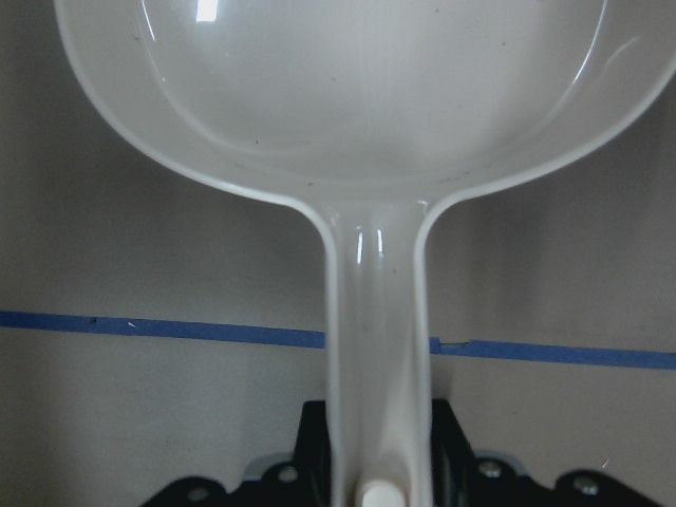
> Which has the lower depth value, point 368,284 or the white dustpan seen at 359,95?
Point 368,284
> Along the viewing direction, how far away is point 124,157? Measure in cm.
Approx. 25.4 cm
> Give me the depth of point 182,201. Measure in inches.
Approx. 10.1 in
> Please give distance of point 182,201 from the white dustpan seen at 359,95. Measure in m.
Approx. 0.107 m
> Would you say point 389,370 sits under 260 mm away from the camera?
Yes
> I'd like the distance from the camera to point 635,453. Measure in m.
Approx. 0.276 m
